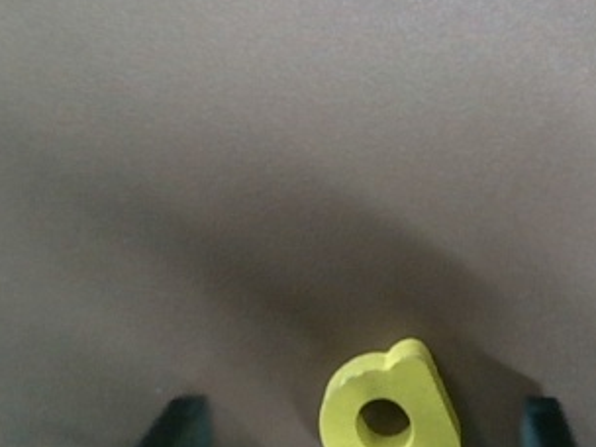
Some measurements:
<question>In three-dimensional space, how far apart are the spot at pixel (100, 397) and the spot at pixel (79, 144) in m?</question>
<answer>approx 0.052 metres</answer>
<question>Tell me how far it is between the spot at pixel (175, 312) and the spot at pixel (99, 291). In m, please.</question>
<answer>I'd say 0.016 metres.</answer>
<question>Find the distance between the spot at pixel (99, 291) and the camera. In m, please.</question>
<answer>Roughly 0.159 metres.</answer>
